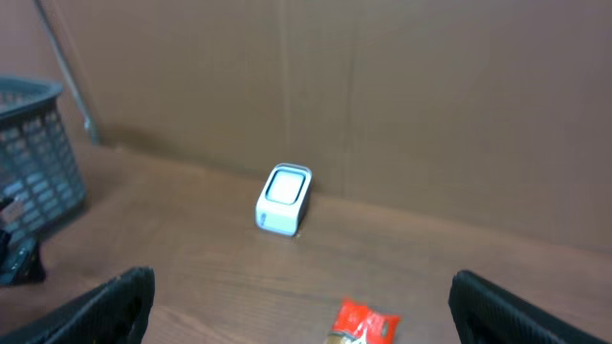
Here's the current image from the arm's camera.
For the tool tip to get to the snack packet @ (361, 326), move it three inches right, eleven inches down and nine inches forward.
